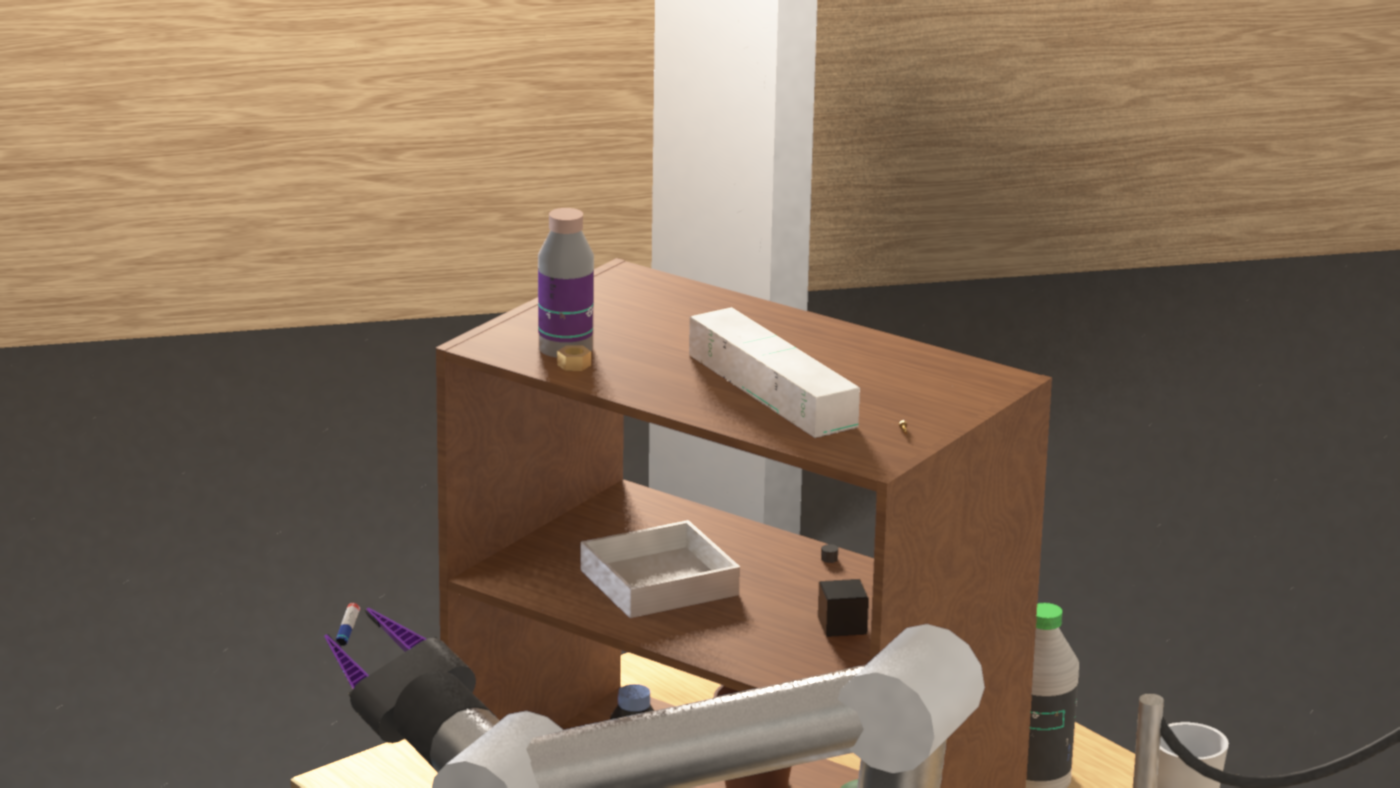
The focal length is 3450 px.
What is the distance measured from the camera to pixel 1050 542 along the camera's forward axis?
19.094 feet

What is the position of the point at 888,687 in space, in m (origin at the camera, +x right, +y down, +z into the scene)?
(0.146, 0.228, 2.680)

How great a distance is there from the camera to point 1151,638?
5507 millimetres

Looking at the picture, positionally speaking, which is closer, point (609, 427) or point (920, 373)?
point (920, 373)

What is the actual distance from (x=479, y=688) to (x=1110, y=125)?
150.20 inches

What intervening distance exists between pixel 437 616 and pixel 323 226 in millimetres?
1260

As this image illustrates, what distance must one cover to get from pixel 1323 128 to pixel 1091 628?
180.0 cm

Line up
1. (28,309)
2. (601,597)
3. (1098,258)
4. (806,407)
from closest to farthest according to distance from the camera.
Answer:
(806,407) < (601,597) < (28,309) < (1098,258)

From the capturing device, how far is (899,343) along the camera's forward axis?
122.59 inches

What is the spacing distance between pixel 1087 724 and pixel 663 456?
3.219 feet

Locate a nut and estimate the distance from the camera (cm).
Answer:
[574, 358], 303.8 cm

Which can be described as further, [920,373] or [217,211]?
[217,211]

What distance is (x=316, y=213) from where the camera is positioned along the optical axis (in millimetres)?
6541

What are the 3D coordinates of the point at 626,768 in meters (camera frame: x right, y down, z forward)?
(-0.058, 0.296, 2.726)

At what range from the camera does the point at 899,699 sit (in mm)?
2679

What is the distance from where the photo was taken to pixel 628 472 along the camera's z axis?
6.045 metres

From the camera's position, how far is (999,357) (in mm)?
6547

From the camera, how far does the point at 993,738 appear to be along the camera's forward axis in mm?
3130

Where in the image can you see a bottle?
(565, 285)
